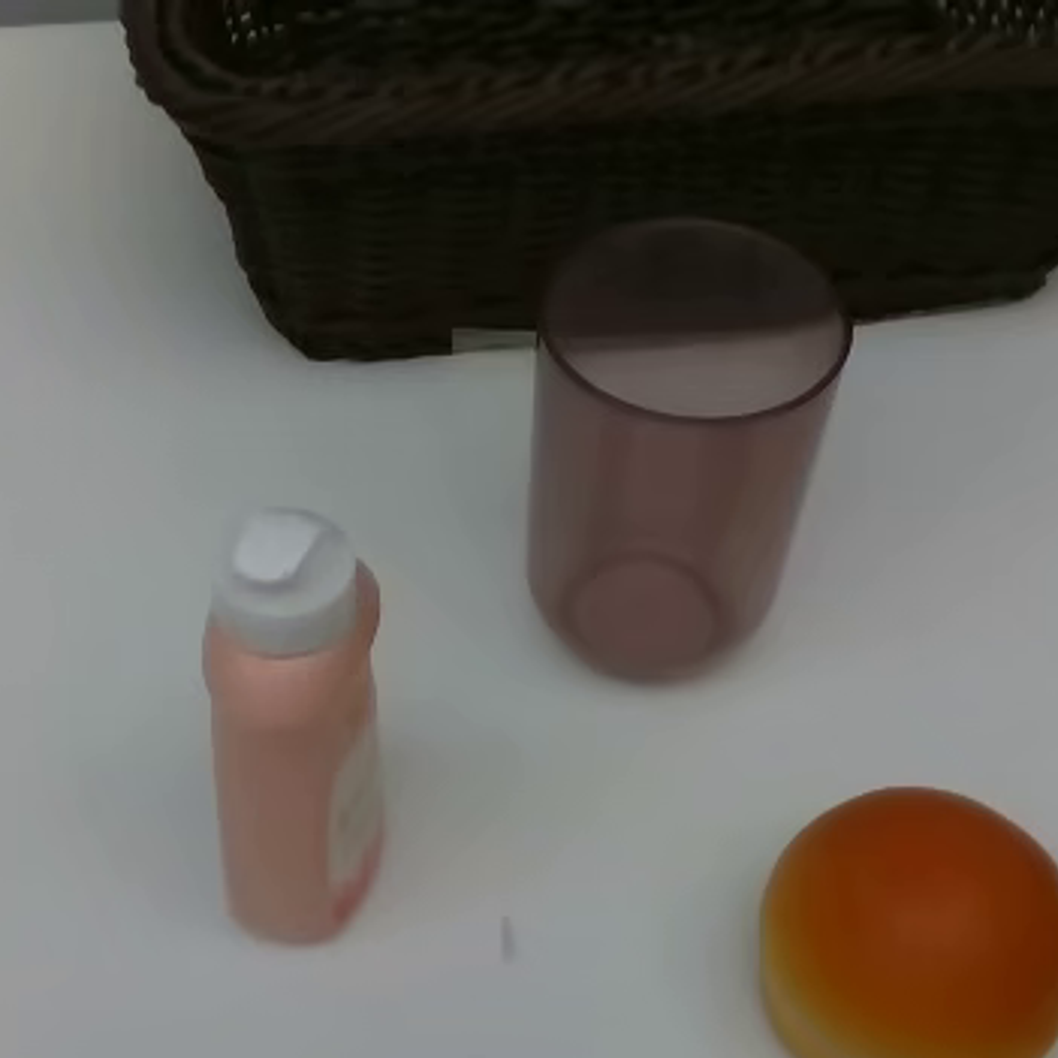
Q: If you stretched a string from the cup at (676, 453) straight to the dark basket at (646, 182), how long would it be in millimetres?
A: ~130 mm
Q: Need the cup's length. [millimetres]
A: ~113 mm
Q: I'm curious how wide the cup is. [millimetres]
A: ~64 mm
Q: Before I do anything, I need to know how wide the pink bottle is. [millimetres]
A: ~33 mm
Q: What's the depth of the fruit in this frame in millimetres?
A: ~369 mm
